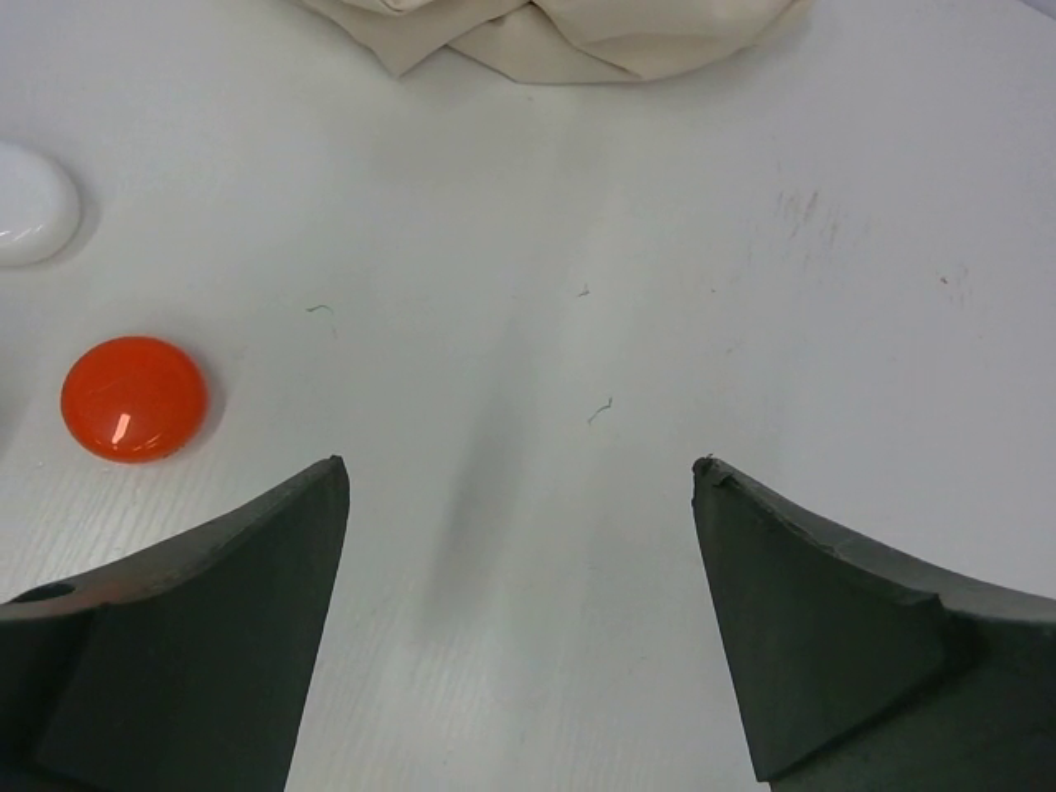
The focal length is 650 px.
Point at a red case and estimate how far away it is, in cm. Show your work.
Pixel: (134, 398)
Opposite edges: (134, 337), (134, 462)
Size in the image = 462 - 337 = 125 px
True size ≈ 4.8 cm
Distance from the camera = focal length * true size / size in the image = 650 * 4.8 / 125 = 25.0 cm
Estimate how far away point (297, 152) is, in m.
0.29
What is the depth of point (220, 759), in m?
0.09
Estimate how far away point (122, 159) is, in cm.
27.2
